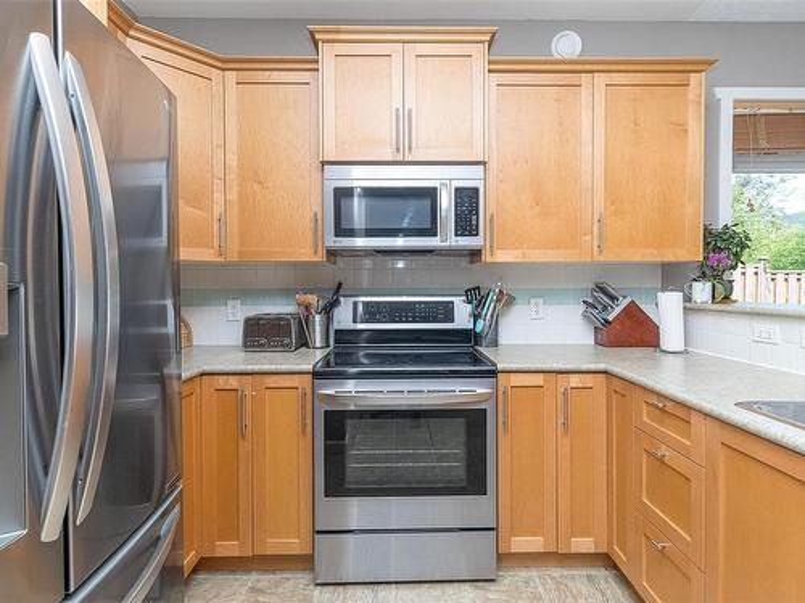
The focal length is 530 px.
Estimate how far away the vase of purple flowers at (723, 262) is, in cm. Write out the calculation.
Opposite edges: (728, 223), (716, 302)
True span ≈ 37.5 cm
Apparent span = √((728 - 716)² + (302 - 223)²) = 80 px
Distance = focal length × true span / apparent span = 530 × 37.5 / 80 = 248.4 cm
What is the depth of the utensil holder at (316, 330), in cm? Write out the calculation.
Opposite edges: (316, 312), (316, 349)
True span ≈ 17.8 cm
Apparent span = 349 - 312 = 37 px
Distance = focal length × true span / apparent span = 530 × 17.8 / 37 = 255.0 cm
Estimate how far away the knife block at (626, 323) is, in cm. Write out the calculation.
Opposite edges: (593, 328), (658, 328)
True span ≈ 31.9 cm
Apparent span = 658 - 593 = 65 px
Distance = focal length × true span / apparent span = 530 × 31.9 / 65 = 260.1 cm
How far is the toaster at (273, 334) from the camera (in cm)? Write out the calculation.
Opposite edges: (242, 332), (304, 332)
True span ≈ 29.1 cm
Apparent span = 304 - 242 = 62 px
Distance = focal length × true span / apparent span = 530 × 29.1 / 62 = 248.8 cm
